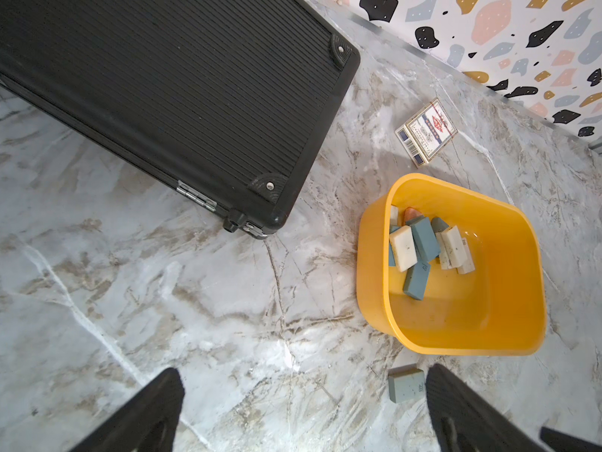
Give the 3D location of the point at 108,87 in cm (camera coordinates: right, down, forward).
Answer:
(-12.9, -8.6, 17.5)

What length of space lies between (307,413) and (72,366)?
0.641ft

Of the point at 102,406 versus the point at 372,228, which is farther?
the point at 372,228

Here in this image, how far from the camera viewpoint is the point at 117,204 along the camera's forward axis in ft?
0.701

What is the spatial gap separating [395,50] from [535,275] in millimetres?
342

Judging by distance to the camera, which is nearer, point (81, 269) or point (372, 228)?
point (81, 269)

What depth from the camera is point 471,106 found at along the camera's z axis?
0.427m

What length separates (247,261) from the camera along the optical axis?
0.797 feet

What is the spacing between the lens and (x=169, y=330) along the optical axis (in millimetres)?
210

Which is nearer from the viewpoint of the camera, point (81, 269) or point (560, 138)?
point (81, 269)

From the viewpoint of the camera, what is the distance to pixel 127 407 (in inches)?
2.92

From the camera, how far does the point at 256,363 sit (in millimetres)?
229

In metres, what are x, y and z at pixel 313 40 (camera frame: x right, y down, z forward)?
(0.012, -0.162, 0.243)

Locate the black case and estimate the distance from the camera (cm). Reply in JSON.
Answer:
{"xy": [142, 98], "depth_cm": 18.1}

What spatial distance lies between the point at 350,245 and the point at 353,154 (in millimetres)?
107

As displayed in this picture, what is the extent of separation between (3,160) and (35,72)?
77 millimetres

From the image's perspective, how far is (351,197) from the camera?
302 mm

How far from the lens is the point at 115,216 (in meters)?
0.211
